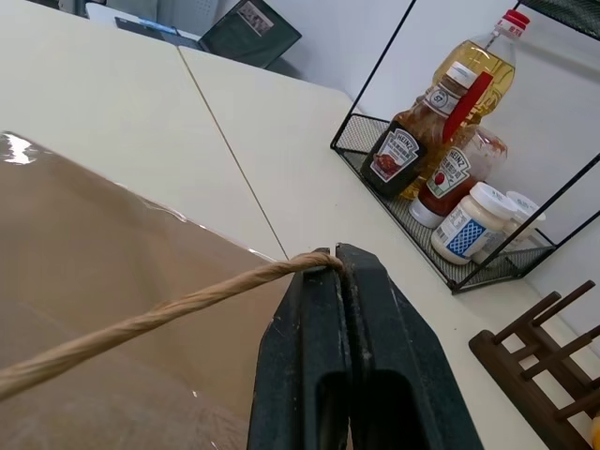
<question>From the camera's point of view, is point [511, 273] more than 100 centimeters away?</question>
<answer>nope</answer>
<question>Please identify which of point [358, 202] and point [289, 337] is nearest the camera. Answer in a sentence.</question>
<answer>I'd say point [289, 337].</answer>
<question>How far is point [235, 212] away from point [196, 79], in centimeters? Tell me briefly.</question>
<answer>29.9 centimeters or so.</answer>
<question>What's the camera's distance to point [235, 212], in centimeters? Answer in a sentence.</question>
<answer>It's 36.3 centimeters away.</answer>
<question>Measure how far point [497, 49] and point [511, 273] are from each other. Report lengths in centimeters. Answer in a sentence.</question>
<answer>It's about 29.8 centimeters.</answer>
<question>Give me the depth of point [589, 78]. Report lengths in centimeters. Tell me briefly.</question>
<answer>Approximately 47.3 centimeters.</answer>
